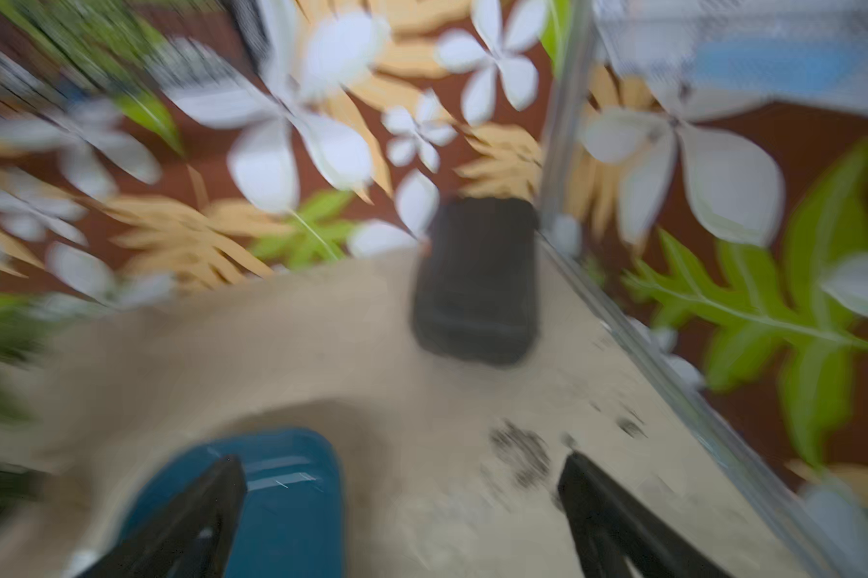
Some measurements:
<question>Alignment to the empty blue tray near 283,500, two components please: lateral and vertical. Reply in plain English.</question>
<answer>The alignment correction needed for the empty blue tray near 283,500 in the gripper frame is 10.6 cm to the left and 20.3 cm down.</answer>
